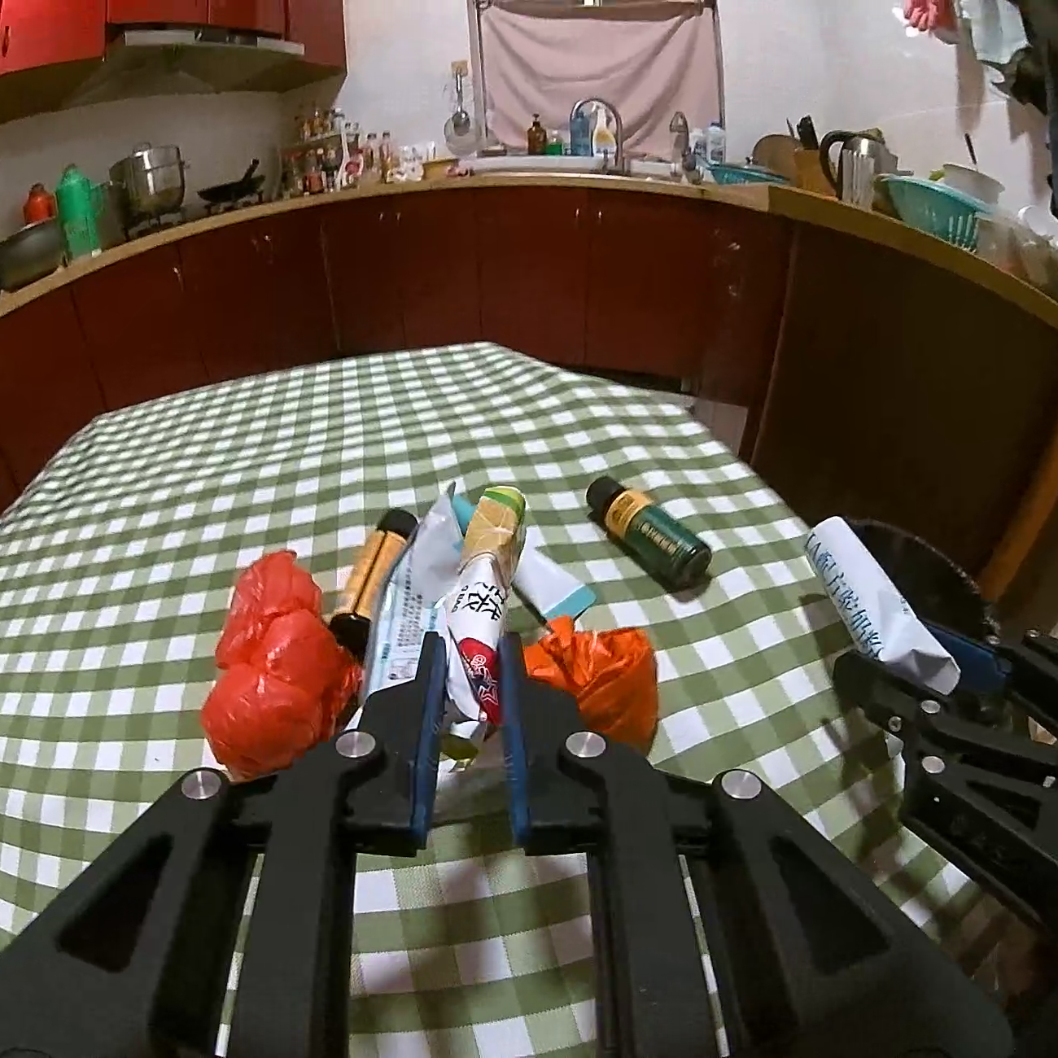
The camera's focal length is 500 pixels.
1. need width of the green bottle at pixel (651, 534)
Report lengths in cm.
About 2.4 centimeters
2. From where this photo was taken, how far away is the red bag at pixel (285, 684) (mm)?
About 144 millimeters
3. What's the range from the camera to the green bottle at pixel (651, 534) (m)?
About 0.211 meters
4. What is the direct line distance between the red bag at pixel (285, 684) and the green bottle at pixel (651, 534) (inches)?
About 6.3 inches
